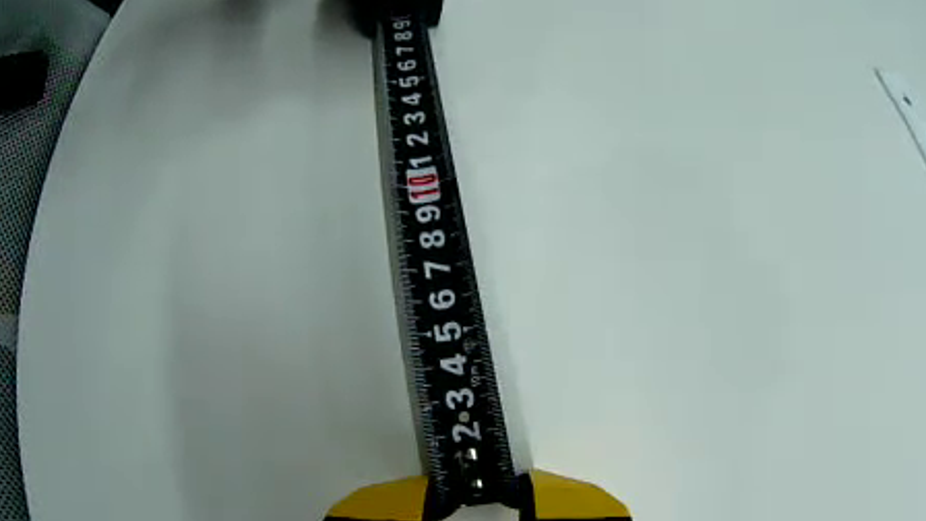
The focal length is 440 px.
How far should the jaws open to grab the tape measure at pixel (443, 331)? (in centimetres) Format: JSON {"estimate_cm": 2.3}
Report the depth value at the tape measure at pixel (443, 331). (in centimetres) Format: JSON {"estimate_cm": 12.0}
